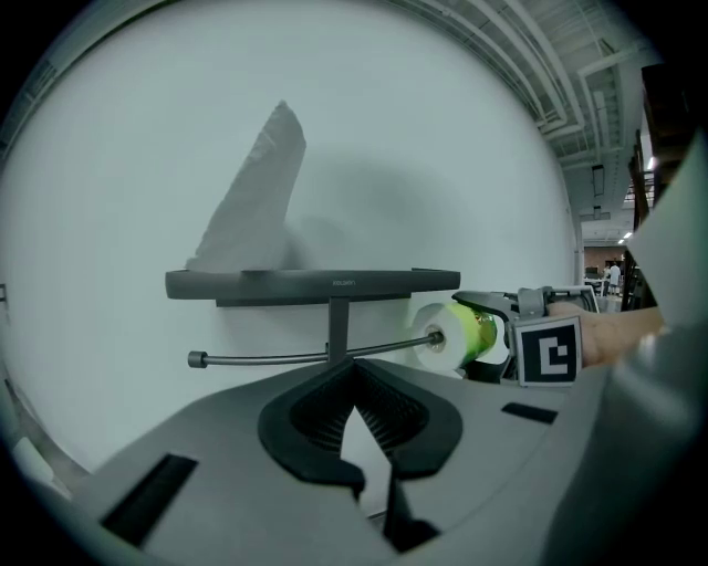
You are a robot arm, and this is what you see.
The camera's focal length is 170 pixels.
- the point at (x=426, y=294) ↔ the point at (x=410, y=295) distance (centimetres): 3.4
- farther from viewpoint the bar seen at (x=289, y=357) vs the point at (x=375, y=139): point at (x=375, y=139)
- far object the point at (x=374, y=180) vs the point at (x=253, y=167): point at (x=374, y=180)
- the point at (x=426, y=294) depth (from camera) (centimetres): 27.6
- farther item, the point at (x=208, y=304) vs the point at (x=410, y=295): point at (x=410, y=295)
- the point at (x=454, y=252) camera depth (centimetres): 28.7
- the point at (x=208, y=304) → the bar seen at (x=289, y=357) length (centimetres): 13.6
